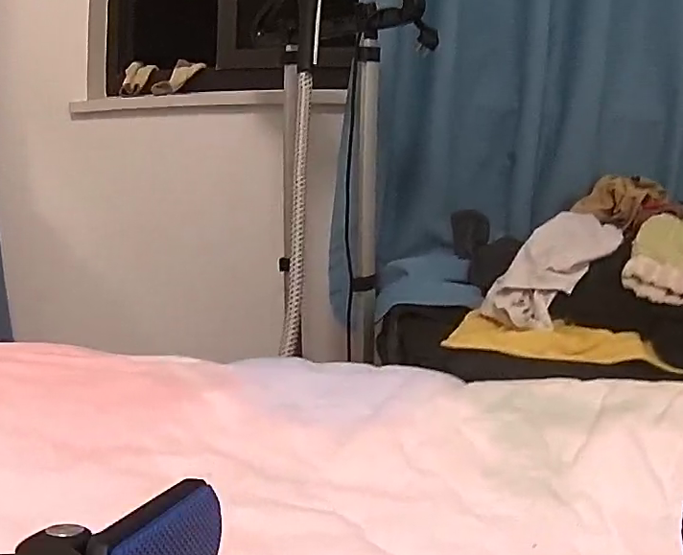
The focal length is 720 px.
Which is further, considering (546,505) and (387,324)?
(387,324)

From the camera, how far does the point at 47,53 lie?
164.0 centimetres

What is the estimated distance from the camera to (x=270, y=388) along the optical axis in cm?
56.9

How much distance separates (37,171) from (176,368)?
1.335 metres

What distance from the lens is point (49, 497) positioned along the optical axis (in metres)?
0.431

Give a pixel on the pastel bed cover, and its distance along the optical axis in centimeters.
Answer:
(412, 440), 51.0 centimeters

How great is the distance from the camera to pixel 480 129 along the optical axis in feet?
4.957

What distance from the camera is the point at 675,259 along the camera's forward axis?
1.113m

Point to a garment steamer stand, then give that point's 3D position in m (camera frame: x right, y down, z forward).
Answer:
[366, 170], at (0.042, -0.185, 1.240)

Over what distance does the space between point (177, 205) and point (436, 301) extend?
2.312 ft

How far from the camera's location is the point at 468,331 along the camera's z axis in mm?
1184

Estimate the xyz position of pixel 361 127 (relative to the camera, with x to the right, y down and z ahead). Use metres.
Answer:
(0.030, -0.260, 1.234)

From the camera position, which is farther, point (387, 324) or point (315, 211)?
point (315, 211)

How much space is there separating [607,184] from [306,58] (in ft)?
2.162

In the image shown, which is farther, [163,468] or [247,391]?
[247,391]

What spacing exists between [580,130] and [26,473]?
132.9 centimetres

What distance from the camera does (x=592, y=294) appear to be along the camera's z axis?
1148 millimetres

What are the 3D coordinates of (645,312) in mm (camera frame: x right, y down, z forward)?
(488, 53, 1095)

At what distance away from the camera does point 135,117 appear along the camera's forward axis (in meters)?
1.651
